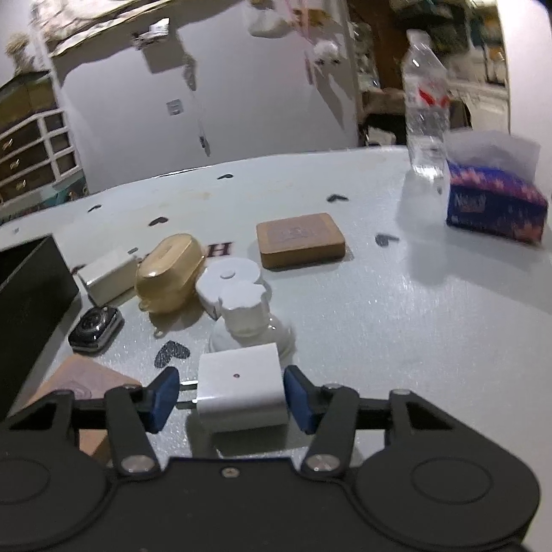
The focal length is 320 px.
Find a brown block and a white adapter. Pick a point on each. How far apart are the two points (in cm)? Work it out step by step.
Brown block: pixel (301, 240), depth ≈ 26.3 cm
White adapter: pixel (110, 276), depth ≈ 26.5 cm
Difference in the image plane ≈ 16.9 cm
Depth difference = 26.5 − 26.3 = 0.2 cm
Distance = √(difference in the image plane² + depth difference²) = √(16.9² + 0.2²) = 16.9 cm
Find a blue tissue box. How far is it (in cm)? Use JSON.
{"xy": [494, 200], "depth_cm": 21.8}
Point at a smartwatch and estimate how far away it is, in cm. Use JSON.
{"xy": [96, 329], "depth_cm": 22.6}
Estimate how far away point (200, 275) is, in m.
0.249
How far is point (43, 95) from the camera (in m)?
0.891
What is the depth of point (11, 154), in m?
0.914
